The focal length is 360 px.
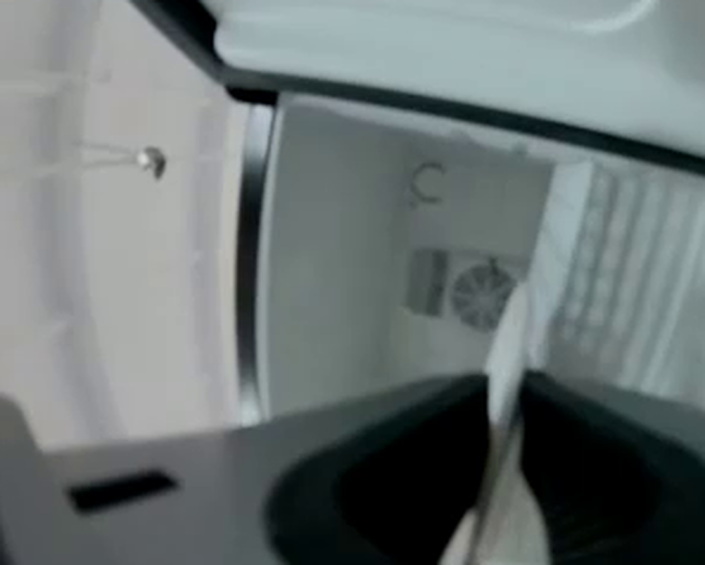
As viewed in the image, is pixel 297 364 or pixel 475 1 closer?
pixel 475 1

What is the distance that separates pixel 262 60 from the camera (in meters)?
0.133

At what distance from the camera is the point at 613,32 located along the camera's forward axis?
68 millimetres

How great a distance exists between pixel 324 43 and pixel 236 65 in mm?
46

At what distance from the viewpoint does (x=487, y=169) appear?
361mm

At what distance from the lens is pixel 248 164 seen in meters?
0.237

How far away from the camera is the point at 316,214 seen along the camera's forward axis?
29.2cm

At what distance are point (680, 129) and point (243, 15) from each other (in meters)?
0.174

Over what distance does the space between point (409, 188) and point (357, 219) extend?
87mm

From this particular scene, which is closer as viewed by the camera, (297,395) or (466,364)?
(297,395)

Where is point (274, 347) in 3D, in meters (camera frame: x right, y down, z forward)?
(-0.060, 0.050, 0.292)

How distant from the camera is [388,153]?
374mm

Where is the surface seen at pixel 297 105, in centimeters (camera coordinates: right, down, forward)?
(-4.1, -11.0, 22.1)

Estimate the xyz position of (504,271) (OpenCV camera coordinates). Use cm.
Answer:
(17.2, -0.8, 38.9)

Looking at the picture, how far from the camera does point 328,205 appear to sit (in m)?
0.302

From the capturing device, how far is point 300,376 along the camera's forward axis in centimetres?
33.9

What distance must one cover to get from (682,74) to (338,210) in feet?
0.907

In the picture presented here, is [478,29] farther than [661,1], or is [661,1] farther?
[478,29]

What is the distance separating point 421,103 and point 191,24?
0.105m

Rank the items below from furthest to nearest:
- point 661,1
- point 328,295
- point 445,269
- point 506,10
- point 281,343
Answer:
point 445,269
point 328,295
point 281,343
point 506,10
point 661,1

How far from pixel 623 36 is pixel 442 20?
0.193ft

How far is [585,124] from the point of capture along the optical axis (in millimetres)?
96

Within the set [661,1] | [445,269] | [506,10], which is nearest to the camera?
[661,1]
